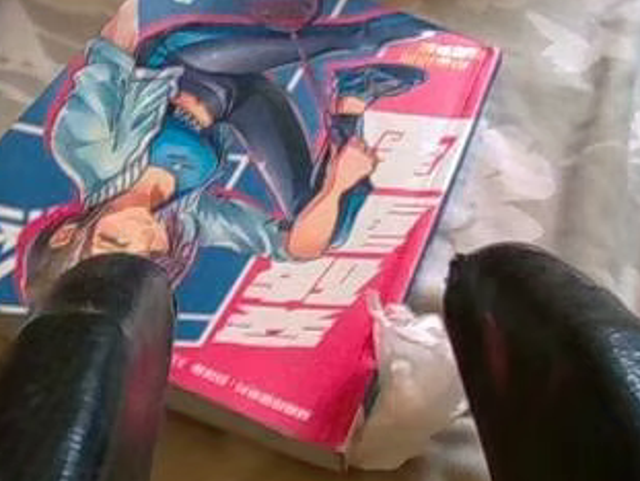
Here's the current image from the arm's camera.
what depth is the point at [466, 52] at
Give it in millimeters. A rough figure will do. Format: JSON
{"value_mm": 352}
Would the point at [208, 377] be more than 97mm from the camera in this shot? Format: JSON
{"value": true}
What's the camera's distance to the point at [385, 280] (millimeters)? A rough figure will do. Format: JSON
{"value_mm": 269}
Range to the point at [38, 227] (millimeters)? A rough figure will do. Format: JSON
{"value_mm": 259}
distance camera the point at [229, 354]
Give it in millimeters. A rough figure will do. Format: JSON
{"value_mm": 242}
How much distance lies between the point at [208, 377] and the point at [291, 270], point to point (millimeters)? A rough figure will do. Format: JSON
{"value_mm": 48}
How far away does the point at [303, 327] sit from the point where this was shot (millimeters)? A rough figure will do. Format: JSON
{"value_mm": 252}
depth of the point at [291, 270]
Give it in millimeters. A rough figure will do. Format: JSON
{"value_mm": 266}
